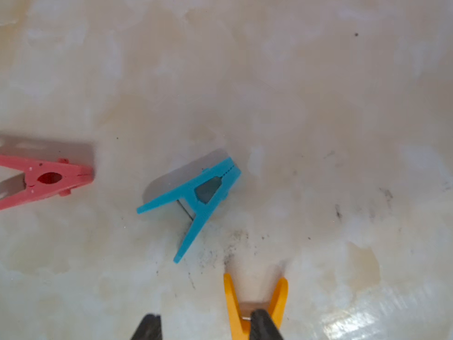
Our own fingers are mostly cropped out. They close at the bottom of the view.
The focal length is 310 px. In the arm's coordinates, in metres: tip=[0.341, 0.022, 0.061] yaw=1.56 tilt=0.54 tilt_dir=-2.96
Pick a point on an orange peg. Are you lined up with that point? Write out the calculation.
Orange peg: pixel (234, 319)
Going straight down, the gripper lands at: (222, 280)
Error right in the picture ≈ 0.006 m
Error up in the picture ≈ -0.016 m
Picture right, in the arm's axes = (cos(yaw), sin(yaw)) = (cos(1.56), sin(1.56)) = (0.011, 1.000)
Picture up, in the arm's axes = (-sin(yaw), cos(yaw)) = (-1.000, 0.011)
Move = error right · picture right + error up · picture up = 0.006 · (0.011, 1.000) + (-0.016) · (-1.000, 0.011) = (0.016, 0.006) m
New position = tip + move = (0.341, 0.022) + (0.016, 0.006) = (0.357, 0.028) m
Length of the move = √(0.016² + 0.006²) = 0.017 m
Lined up (within 0.02 m)? 0.017 < 0.02, so yes
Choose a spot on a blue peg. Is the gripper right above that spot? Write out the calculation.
Blue peg: pixel (223, 175)
Going straight down, the gripper lands at: (222, 280)
Error right in the picture ≈ 0.002 m
Error up in the picture ≈ 0.046 m
Picture right, in the arm's axes = (cos(yaw), sin(yaw)) = (cos(1.56), sin(1.56)) = (0.011, 1.000)
Picture up, in the arm's axes = (-sin(yaw), cos(yaw)) = (-1.000, 0.011)
Move = error right · picture right + error up · picture up = 0.002 · (0.011, 1.000) + 0.046 · (-1.000, 0.011) = (-0.046, 0.003) m
New position = tip + move = (0.341, 0.022) + (-0.046, 0.003) = (0.295, 0.025) m
Length of the move = √((-0.046)² + 0.003²) = 0.046 m
Lined up (within 0.02 m)? 0.046 ≥ 0.02, so no
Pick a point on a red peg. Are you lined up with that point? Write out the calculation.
Red peg: pixel (71, 177)
Going straight down, the gripper lands at: (222, 280)
Error right in the picture ≈ -0.070 m
Error up in the picture ≈ 0.045 m
Picture right, in the arm's axes = (cos(yaw), sin(yaw)) = (cos(1.56), sin(1.56)) = (0.011, 1.000)
Picture up, in the arm's axes = (-sin(yaw), cos(yaw)) = (-1.000, 0.011)
Move = error right · picture right + error up · picture up = -0.070 · (0.011, 1.000) + 0.045 · (-1.000, 0.011) = (-0.046, -0.070) m
New position = tip + move = (0.341, 0.022) + (-0.046, -0.070) = (0.295, -0.048) m
Length of the move = √((-0.046)² + (-0.070)²) = 0.084 m
Lined up (within 0.02 m)? 0.084 ≥ 0.02, so no
